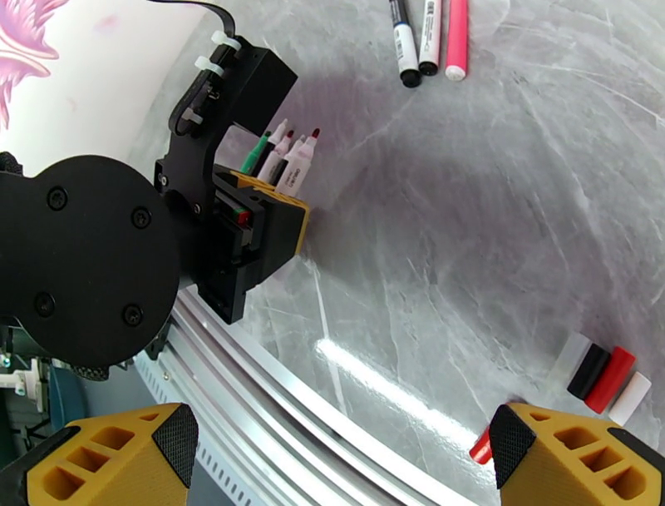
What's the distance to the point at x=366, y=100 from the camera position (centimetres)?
27.2 cm
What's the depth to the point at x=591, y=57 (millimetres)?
173 mm
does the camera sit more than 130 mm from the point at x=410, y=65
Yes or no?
yes
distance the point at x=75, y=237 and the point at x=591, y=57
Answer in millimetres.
318 mm
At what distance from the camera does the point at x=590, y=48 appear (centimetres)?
17.3 cm
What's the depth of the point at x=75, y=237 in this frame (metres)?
0.086 m
